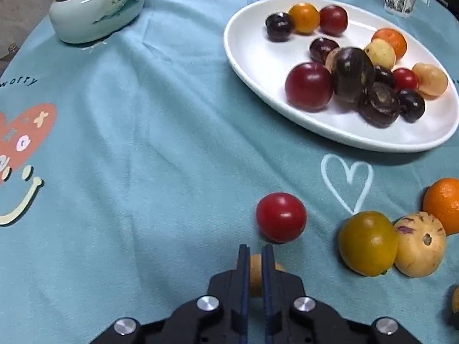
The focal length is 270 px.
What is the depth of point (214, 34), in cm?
26.3
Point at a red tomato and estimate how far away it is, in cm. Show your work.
Location: (280, 217)
Opposite edges: (255, 218), (306, 218)
Span in the image = 306 - 255 = 51 px
True span: about 3.0 cm
Distance = focal length * true span / span in the image = 270 * 3.0 / 51 = 15.9 cm
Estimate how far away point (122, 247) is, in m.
0.153
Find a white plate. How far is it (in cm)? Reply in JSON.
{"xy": [254, 51], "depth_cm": 24.3}
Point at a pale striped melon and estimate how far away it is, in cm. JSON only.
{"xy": [419, 245], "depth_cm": 14.4}
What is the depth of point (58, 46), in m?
0.250
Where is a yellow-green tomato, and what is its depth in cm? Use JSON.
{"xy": [368, 242], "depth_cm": 14.1}
